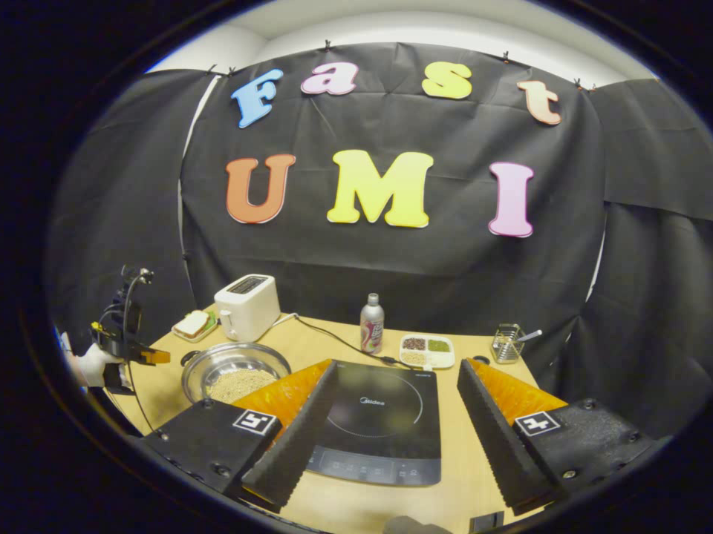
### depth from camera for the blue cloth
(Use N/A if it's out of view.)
N/A

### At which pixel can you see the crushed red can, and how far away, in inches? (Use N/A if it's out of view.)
N/A

### So how far is the spot at column 324, row 293 from the toaster at column 247, row 305? (Use N/A if it's out of view.)
Around 14in.

### Does this frame include the induction cooktop? Reply YES or NO.
YES.

### Which sits further from the lens, the spot at column 462, row 344 or the spot at column 220, row 268?
The spot at column 220, row 268.

### At which pixel can you see the pot, and how far away, in inches? (Use N/A if it's out of view.)
column 233, row 364, 19in

### Estimate the camera's range to the can. (Use N/A if it's out of view.)
Around 25in.

### Judge whether the spot at column 422, row 330 lies more than 50in away from the camera. Reply YES or NO.
NO.

